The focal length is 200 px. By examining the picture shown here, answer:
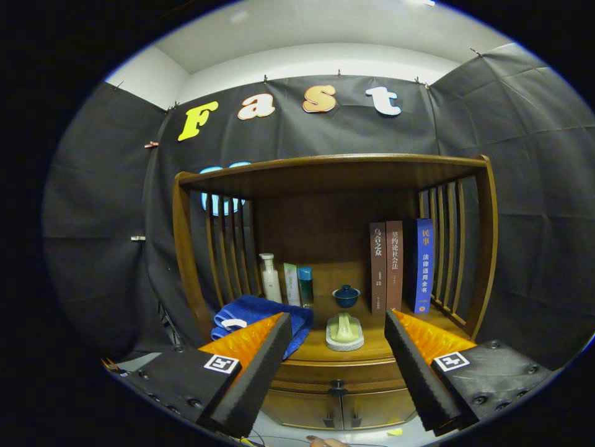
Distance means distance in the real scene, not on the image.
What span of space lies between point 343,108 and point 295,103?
29.9 centimetres

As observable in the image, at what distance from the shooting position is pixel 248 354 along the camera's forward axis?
0.263ft

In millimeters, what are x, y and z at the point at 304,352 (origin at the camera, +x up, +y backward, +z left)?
(-278, -311, 2)

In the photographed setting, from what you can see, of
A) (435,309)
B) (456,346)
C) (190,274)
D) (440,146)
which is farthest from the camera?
(440,146)

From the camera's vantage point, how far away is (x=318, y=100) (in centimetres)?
105.2

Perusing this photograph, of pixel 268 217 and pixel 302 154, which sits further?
pixel 302 154

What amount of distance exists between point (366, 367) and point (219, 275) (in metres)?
0.397

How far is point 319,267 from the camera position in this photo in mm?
620

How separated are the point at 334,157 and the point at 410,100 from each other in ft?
4.150

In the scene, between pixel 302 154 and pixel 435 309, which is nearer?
pixel 435 309

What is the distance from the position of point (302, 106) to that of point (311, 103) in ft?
0.208

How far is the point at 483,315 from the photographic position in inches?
8.12

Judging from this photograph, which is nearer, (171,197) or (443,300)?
(443,300)

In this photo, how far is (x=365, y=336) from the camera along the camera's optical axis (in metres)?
0.339

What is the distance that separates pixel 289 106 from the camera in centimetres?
107.0

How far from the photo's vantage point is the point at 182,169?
108.7 cm

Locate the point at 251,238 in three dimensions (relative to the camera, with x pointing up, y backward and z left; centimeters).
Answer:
(-5.2, -64.2, 14.8)

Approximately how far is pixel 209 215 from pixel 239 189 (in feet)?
0.306

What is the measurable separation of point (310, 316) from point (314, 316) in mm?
73

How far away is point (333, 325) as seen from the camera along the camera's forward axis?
1.212 ft

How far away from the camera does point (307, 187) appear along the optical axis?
468 mm

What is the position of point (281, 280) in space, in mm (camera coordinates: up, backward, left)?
(-199, -607, 56)

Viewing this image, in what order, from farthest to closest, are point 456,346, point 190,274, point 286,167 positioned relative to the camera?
1. point 190,274
2. point 286,167
3. point 456,346
